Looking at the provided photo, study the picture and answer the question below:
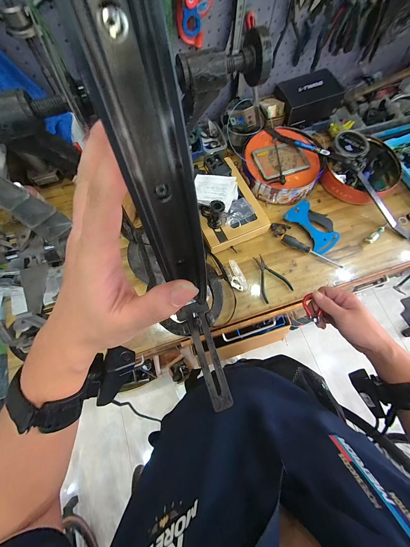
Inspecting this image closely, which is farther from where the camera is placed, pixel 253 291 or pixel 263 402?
pixel 253 291

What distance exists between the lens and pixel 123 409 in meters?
1.28

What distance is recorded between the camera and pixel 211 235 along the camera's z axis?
2.338ft

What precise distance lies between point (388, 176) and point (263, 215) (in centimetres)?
56.3

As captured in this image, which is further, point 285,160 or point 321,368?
point 321,368

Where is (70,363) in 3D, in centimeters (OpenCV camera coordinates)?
(-10.5, 7.0, 17.4)

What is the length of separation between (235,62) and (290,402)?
46.7 cm

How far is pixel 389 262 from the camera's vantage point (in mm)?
789

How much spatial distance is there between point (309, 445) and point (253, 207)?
0.67 meters

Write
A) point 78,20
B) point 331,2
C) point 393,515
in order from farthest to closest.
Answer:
1. point 331,2
2. point 78,20
3. point 393,515

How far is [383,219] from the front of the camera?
79.8 centimetres

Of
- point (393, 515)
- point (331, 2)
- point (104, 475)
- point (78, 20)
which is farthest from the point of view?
point (104, 475)

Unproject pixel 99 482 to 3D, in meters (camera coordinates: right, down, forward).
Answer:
(-0.565, 1.114, 1.189)

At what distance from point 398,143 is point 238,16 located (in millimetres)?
792

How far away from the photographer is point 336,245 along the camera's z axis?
0.82m

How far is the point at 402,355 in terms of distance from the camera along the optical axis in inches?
13.13

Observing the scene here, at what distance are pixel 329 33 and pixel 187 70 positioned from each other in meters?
0.80

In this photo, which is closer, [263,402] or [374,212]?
[263,402]

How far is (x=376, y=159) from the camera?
0.87 m

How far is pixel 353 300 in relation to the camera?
0.37 metres

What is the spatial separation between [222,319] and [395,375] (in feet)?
1.46

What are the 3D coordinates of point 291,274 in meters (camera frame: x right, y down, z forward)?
(0.290, 0.003, 0.744)

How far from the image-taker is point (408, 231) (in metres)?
0.82
